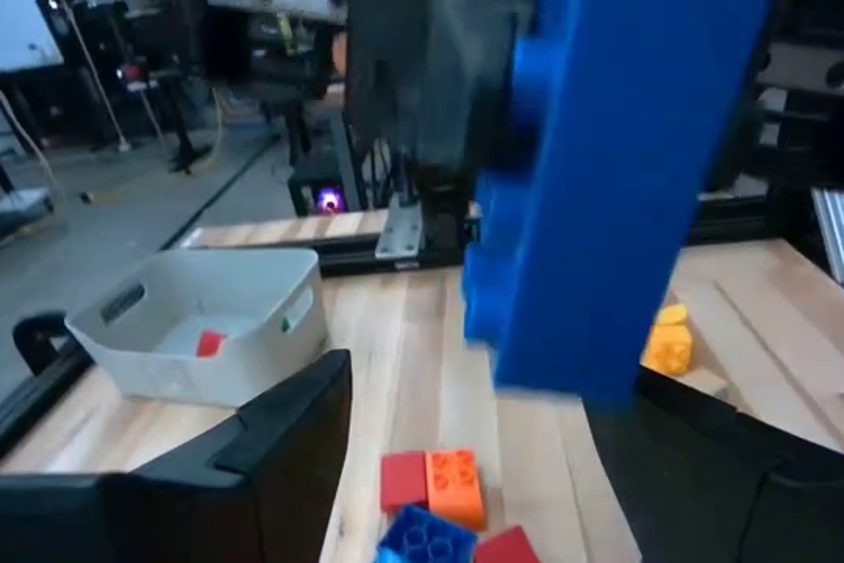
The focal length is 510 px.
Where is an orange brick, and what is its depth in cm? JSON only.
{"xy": [454, 482], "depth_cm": 31.2}
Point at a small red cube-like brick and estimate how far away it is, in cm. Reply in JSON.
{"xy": [402, 466], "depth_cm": 32.7}
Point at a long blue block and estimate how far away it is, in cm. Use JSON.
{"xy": [627, 69], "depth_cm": 5.4}
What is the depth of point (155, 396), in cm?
44.7
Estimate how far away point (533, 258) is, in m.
0.063
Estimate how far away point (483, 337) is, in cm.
7.3
